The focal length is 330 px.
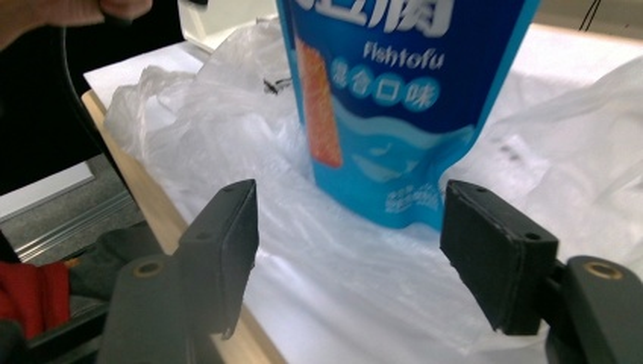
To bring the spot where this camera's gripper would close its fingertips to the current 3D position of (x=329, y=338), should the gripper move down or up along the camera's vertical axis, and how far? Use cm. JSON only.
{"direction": "down", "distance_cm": 7.7}

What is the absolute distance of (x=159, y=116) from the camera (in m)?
0.342

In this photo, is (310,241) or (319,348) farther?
(310,241)

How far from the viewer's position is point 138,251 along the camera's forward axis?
35.4 cm

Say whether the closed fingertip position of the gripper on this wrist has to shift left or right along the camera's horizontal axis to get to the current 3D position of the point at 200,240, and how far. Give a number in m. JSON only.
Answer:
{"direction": "left", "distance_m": 0.034}

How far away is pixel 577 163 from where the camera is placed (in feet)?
0.803

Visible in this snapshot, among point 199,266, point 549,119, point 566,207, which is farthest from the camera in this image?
point 549,119

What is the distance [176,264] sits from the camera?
0.215 feet

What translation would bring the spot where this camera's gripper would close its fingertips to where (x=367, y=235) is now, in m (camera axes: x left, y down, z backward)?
(-0.022, 0.029, -0.105)

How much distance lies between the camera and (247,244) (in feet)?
0.293

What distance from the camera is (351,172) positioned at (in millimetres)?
207

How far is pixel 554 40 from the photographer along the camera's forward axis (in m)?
0.402

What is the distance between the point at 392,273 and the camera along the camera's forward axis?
19.7 cm

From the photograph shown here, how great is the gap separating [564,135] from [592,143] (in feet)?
0.062

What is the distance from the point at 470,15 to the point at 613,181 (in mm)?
190

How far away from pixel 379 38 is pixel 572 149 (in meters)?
0.207

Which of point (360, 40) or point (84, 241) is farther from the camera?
point (84, 241)

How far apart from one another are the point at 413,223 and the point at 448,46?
0.119m

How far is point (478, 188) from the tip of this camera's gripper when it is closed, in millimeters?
41

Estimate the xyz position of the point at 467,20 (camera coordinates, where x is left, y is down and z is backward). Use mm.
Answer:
(-56, -62, -126)

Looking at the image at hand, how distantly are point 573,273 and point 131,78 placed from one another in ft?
1.810

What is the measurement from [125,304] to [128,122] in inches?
12.49

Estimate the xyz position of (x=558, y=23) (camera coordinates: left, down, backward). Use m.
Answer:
(-0.925, -0.615, -1.272)

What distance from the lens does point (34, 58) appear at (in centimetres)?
105.6

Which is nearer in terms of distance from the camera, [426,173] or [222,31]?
[426,173]

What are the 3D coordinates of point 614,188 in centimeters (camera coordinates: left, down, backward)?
(-20.0, 0.5, -22.3)

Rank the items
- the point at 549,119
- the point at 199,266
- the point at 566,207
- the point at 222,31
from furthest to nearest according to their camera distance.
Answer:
1. the point at 222,31
2. the point at 549,119
3. the point at 566,207
4. the point at 199,266
